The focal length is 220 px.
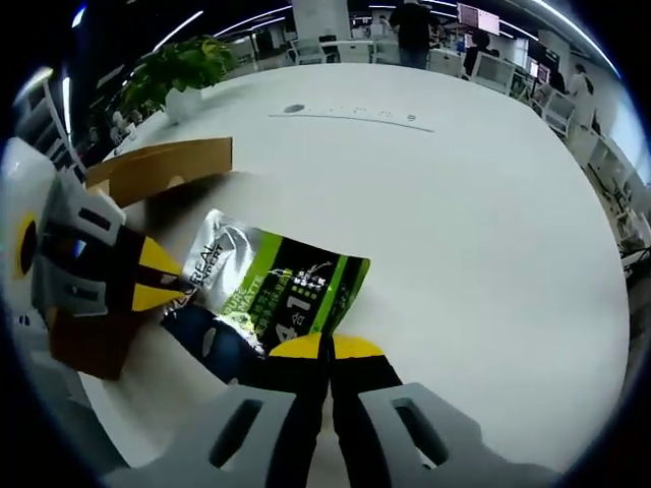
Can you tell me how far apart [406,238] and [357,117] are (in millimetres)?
235

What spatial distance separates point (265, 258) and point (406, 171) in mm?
165

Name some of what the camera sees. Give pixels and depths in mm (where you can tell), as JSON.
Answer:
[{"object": "potted plant", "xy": [181, 67]}, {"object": "brown cardboard shoe box", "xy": [163, 170], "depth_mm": 140}]

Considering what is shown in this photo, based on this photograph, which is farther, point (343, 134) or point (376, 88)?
point (376, 88)

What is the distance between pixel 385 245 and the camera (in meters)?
0.162

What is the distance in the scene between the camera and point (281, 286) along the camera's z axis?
0.474 feet

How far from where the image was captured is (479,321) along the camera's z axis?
11.5 cm

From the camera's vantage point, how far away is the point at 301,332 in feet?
0.421

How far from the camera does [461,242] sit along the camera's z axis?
15.3 cm

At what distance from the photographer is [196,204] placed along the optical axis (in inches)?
8.83

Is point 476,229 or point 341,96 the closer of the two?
point 476,229

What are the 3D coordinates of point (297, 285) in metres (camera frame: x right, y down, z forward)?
(-0.019, 0.030, 0.142)

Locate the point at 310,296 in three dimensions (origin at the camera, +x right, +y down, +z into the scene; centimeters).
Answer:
(-1.0, 3.6, 13.6)

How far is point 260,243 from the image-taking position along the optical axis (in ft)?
0.535

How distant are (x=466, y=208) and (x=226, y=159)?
261mm

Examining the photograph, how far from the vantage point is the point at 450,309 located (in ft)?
0.411

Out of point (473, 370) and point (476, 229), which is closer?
point (473, 370)

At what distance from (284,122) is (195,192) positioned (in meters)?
0.186
